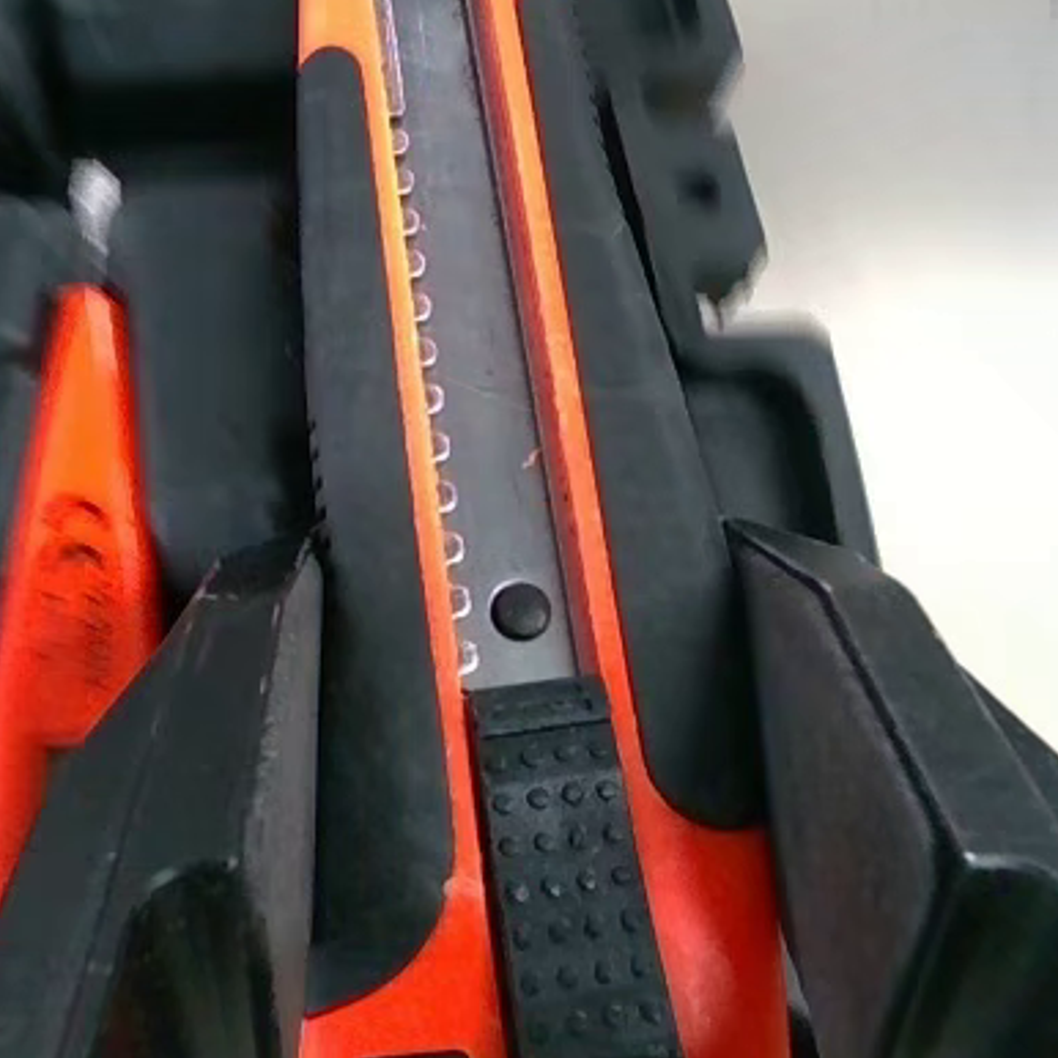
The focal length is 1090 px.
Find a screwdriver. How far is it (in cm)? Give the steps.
Position in the image: (80, 604)
Edges: (6, 571), (160, 598)
Apparent size = sqrt((160 - 6)^2 + (598 - 571)^2) = 156 px
True size: about 1.3 cm
Distance from the camera = focal length * true size / apparent size = 1090 * 1.3 / 156 = 9.1 cm
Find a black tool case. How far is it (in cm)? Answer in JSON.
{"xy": [141, 50], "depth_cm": 11.6}
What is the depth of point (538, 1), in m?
0.119
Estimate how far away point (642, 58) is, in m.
0.113
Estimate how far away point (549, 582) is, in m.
0.101
